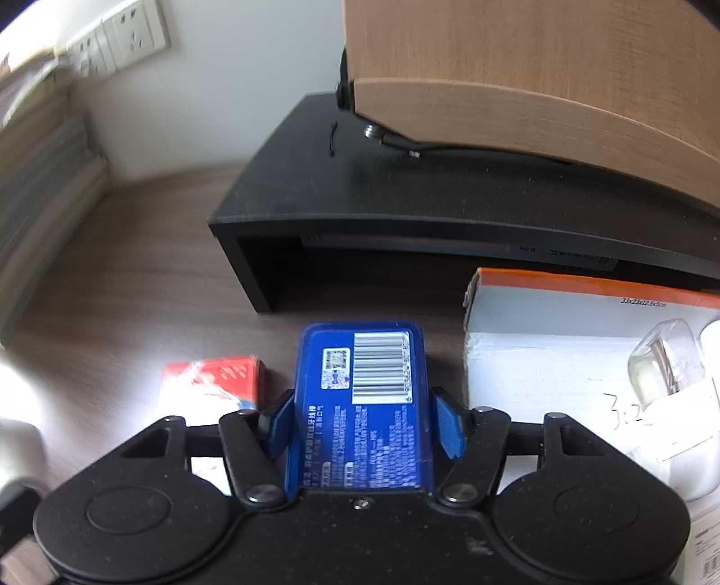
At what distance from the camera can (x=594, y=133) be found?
0.130 meters

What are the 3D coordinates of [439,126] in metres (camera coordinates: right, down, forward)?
(0.040, -0.096, 0.149)

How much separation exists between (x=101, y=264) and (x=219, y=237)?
0.225 meters

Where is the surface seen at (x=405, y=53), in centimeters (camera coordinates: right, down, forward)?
(2.3, -13.7, 13.6)

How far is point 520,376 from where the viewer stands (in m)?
0.163

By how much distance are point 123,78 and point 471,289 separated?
1.456ft

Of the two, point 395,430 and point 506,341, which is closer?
point 395,430

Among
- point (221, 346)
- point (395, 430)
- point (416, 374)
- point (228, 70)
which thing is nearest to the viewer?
point (395, 430)

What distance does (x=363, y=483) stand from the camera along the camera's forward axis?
0.337ft

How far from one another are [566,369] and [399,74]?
7.27 inches

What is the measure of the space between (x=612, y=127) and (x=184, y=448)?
0.236 m

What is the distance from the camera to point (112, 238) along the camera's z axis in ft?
0.945

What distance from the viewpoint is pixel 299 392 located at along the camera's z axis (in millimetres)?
133

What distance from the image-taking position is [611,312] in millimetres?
149

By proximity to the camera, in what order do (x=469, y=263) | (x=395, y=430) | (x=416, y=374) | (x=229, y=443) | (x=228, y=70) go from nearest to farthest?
(x=229, y=443) < (x=395, y=430) < (x=416, y=374) < (x=469, y=263) < (x=228, y=70)

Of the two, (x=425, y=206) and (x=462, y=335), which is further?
(x=462, y=335)

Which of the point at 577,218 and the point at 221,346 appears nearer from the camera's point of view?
the point at 577,218

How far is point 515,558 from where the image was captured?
38mm

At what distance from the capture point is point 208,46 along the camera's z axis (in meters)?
0.232

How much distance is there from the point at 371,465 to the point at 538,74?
205mm

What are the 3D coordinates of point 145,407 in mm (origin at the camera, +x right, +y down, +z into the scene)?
(-135, 57, 172)

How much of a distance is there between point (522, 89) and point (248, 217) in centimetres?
15.9

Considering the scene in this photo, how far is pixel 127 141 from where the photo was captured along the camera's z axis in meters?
0.321
